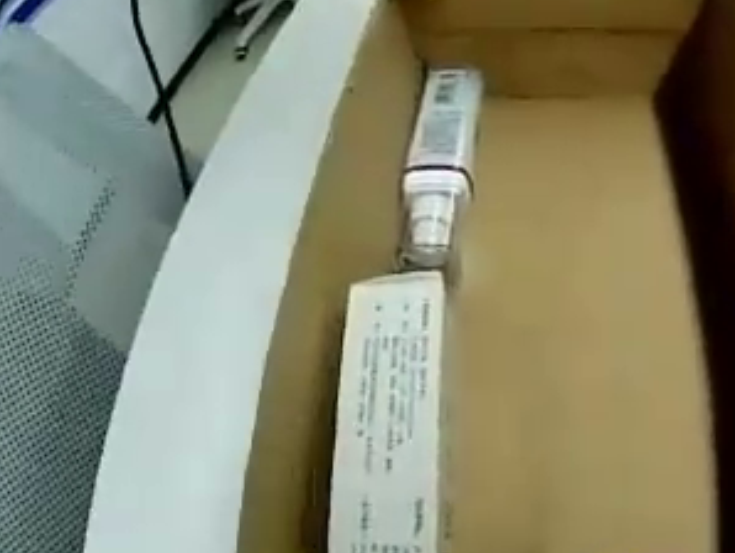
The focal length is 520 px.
Prompt: Depth of the point at (129,339) from the viewer? In metres, please.
Response: 0.283 meters.

Prompt: How far does the camera sit from the point at (511,267)? In metres, please.
Response: 0.209 meters.

Prompt: Seen from the camera, which is farther off, the point at (425,482) or the point at (398,55)?
Response: The point at (398,55).

Prompt: How much distance separates the camera from the point at (659,374)? In metres, please.
Response: 0.167 meters.

Prompt: From this vantage point, how far off is the point at (77,460)? In metres, please.
Response: 0.243 meters.

Prompt: How far back from the lens is the point at (168,450)? In metres, please.
Response: 0.213 meters.

Prompt: How far is the point at (425,482) from the point at (659,374)? In metres, please.
Response: 0.108 meters.

